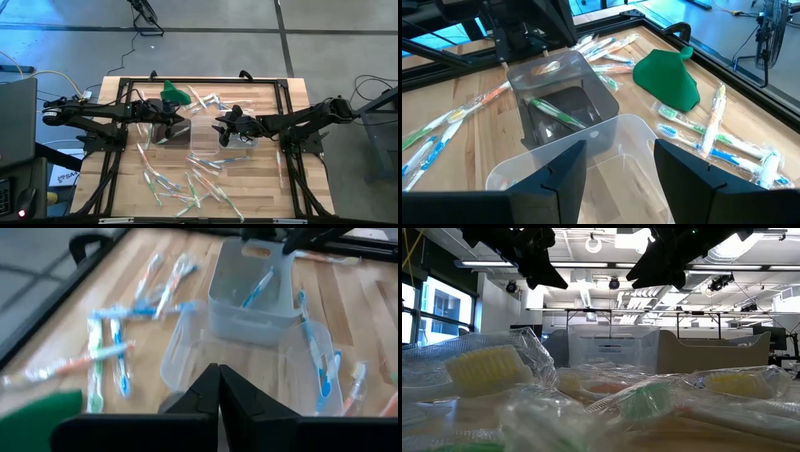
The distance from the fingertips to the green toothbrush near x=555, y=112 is 11 inches.
